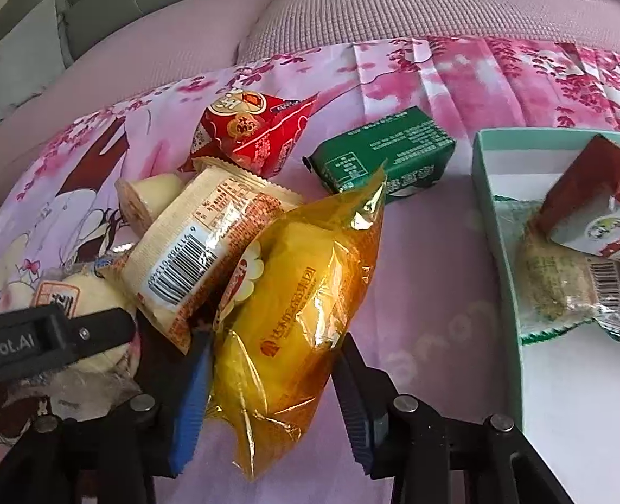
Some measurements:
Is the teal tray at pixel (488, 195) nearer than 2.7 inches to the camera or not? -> No.
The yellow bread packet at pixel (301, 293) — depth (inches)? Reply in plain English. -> That's 4.1 inches.
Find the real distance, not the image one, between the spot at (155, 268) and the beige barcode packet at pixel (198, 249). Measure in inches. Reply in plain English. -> Roughly 0.8 inches in a straight line.
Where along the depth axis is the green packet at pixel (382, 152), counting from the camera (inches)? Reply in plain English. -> Somewhere near 6.1 inches.
